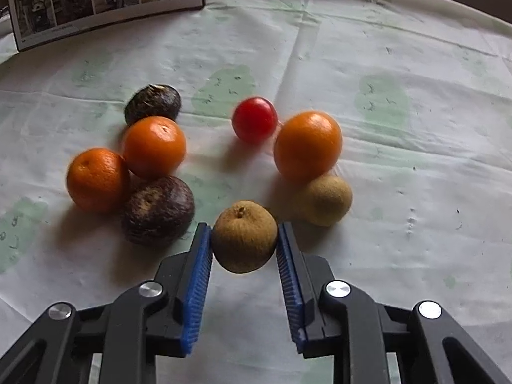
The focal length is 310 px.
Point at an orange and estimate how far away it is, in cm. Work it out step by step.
Pixel: (309, 142)
Endpoints: (274, 162), (340, 129)
Size in the image = sqrt((340 - 274)^2 + (162 - 129)^2) = 74 px
True size ≈ 4.0 cm
Distance = focal length * true size / size in the image = 310 * 4.0 / 74 = 16.8 cm
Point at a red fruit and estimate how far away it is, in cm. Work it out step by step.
Pixel: (253, 115)
Endpoints: (234, 130), (275, 110)
Size in the image = sqrt((275 - 234)^2 + (130 - 110)^2) = 46 px
True size ≈ 2.8 cm
Distance = focal length * true size / size in the image = 310 * 2.8 / 46 = 18.9 cm
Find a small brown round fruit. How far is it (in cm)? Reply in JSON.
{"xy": [245, 230], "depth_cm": 10.8}
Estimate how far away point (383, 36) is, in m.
0.282
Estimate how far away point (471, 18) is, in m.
0.316
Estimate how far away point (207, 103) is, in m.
0.226
